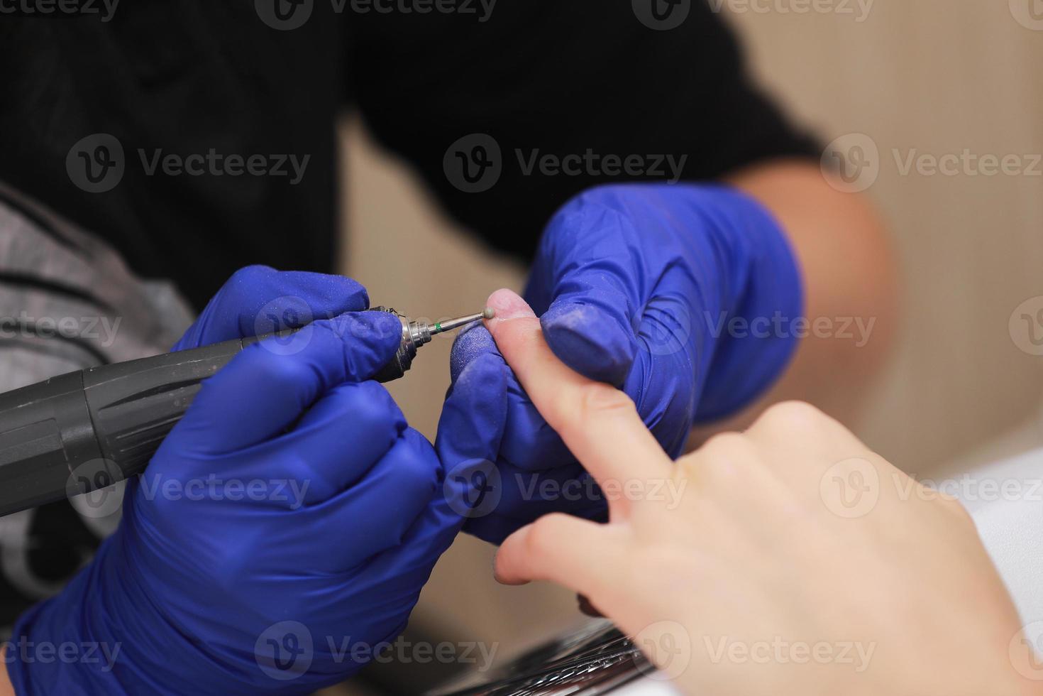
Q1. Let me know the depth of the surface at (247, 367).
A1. 24.7 centimetres

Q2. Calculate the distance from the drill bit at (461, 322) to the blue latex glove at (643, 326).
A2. 6.2 centimetres

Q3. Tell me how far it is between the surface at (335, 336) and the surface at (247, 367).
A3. 3.0 centimetres

